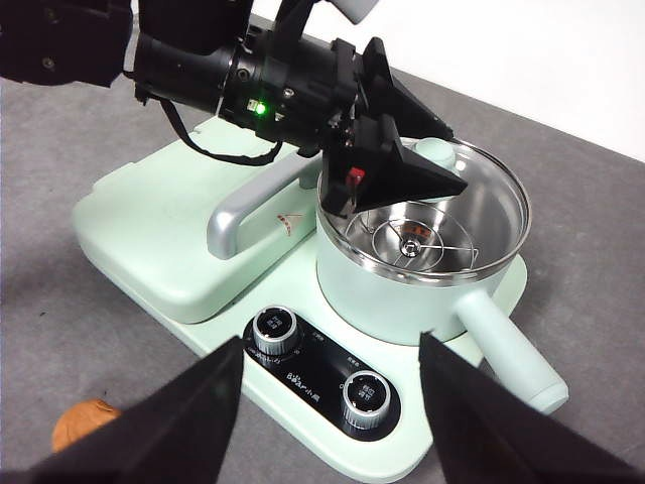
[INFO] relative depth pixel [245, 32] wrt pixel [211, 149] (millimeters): -210
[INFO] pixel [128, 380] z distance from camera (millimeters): 386
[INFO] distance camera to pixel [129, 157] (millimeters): 586
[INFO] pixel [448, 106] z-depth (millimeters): 699
